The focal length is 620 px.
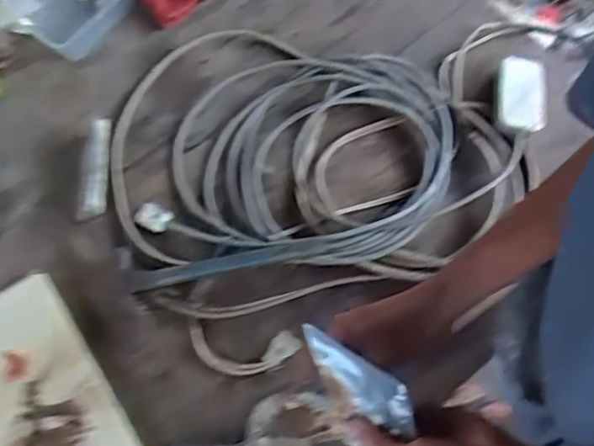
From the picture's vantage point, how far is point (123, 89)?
0.95 meters

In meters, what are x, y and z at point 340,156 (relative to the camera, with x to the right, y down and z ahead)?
(0.060, -0.091, 0.855)

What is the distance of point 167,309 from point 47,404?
0.590 feet

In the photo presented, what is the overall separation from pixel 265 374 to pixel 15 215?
1.362 ft

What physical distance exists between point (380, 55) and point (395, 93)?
0.284 ft

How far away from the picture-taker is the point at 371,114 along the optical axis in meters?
0.87

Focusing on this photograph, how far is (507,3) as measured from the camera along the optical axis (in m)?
1.95

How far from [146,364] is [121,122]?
343mm

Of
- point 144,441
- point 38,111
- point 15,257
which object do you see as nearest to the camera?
point 144,441

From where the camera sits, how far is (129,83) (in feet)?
3.11

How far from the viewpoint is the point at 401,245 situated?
0.78 metres

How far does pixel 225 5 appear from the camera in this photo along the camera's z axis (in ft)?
3.21

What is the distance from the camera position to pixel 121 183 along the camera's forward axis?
2.832 feet

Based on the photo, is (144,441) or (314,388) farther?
(144,441)

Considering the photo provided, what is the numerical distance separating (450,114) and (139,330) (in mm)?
503

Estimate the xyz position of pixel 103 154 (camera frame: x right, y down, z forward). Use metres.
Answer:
(-0.264, -0.093, 0.846)

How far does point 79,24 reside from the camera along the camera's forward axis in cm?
95.7

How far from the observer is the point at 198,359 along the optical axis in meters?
0.78

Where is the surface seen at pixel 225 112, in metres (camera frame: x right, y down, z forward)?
(-0.105, -0.162, 0.909)

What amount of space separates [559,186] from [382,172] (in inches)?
14.05

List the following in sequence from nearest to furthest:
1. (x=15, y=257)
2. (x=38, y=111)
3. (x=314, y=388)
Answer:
(x=314, y=388) → (x=15, y=257) → (x=38, y=111)
